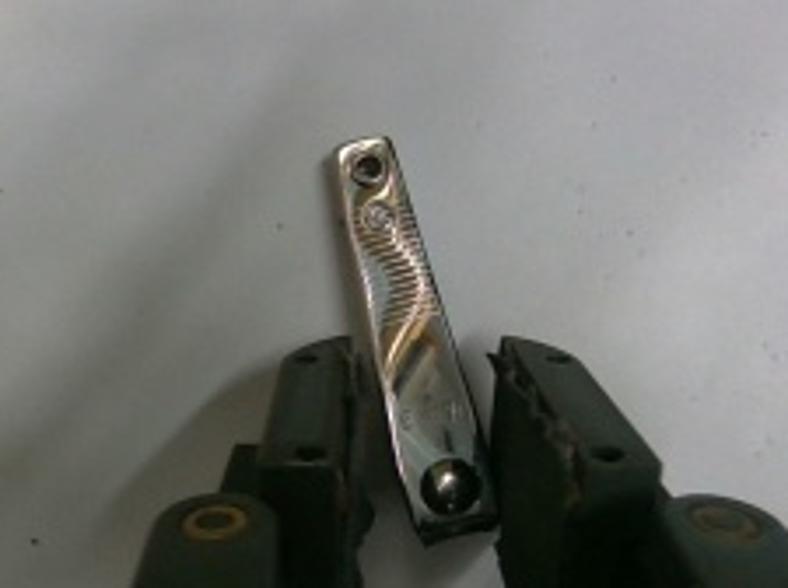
Any idea how wide the shiny metal nail clipper seen at [408, 334] is? -> 11 mm
What's the distance to the shiny metal nail clipper seen at [408, 334] from the camera position? -> 96 mm
